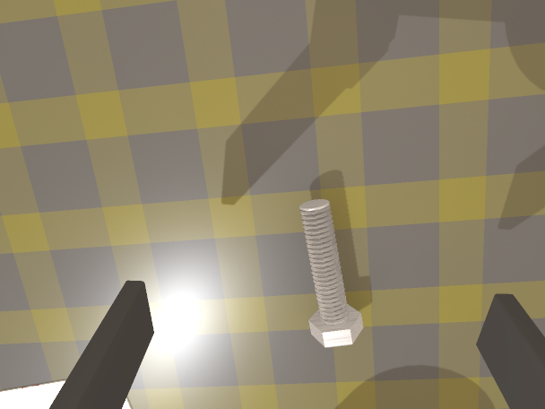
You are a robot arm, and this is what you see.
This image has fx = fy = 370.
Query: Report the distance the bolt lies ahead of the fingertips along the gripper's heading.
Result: 2.6 centimeters.
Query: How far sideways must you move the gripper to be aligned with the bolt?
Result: Right 0.6 centimeters.
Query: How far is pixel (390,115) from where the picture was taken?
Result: 13.8 centimeters.
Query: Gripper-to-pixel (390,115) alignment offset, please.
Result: Right 2.8 centimeters; up 4.8 centimeters.
